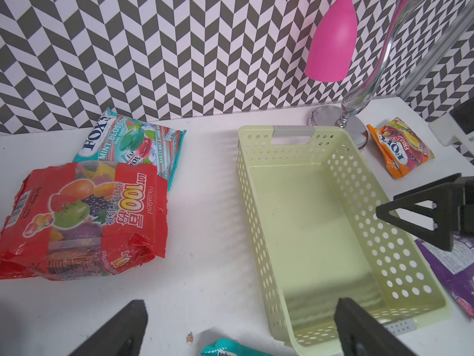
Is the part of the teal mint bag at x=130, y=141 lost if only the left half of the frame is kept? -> No
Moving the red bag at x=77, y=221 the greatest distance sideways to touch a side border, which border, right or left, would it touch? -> Right
